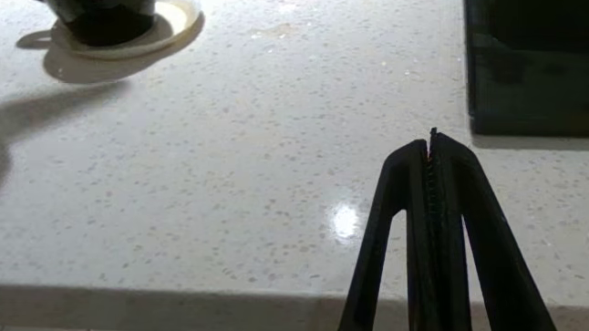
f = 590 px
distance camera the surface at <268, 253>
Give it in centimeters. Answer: 28.6 cm
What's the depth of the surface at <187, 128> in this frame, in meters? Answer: 0.372 m
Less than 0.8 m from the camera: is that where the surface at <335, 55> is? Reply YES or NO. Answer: YES
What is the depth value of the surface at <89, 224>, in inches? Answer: 12.6 in
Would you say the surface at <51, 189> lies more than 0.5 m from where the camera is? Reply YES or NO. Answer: NO
